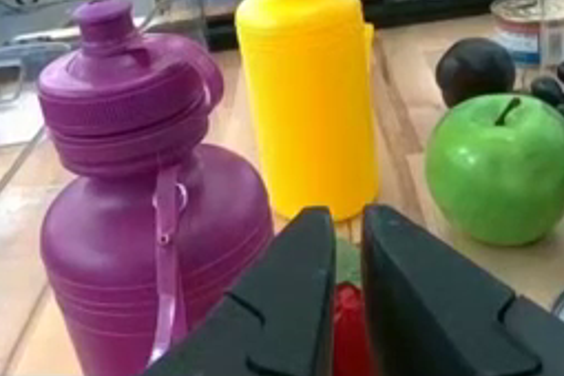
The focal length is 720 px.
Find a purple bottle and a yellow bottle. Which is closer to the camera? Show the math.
Purple bottle: at (155, 228), depth ≈ 19.6 cm
Yellow bottle: at (304, 32), depth ≈ 38.1 cm
Depths: 19.6 < 38.1
Closer to the camera: purple bottle
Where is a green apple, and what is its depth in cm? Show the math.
Location: (505, 155)
Endpoints: (502, 96), (502, 244)
Apparent size = 244 - 96 = 148 px
Real size ≈ 7.9 cm
Distance = focal length * real size / apparent size = 720 * 7.9 / 148 = 38.4 cm
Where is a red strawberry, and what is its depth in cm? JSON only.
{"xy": [352, 361], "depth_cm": 28.5}
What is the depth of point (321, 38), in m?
0.39
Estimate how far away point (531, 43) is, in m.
0.59
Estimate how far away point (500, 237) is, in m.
0.37
